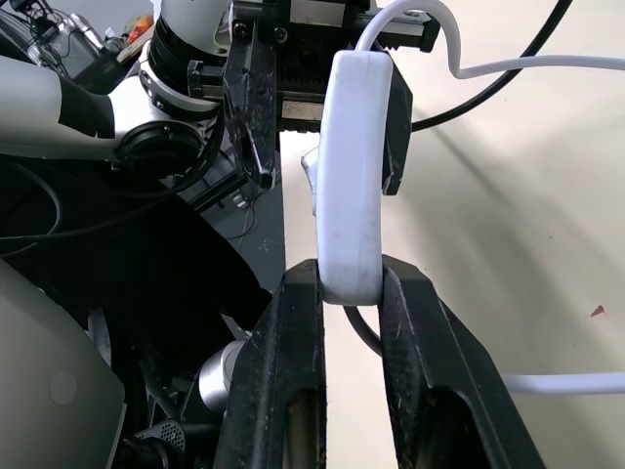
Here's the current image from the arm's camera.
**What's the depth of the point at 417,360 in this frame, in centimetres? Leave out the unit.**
6.3

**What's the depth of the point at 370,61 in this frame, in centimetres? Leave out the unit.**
9.1

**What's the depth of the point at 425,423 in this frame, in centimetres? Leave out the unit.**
6.2

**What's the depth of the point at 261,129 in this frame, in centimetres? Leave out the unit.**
12.0

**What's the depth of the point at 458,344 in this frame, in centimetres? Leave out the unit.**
6.5

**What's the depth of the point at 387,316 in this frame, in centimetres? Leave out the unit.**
7.8

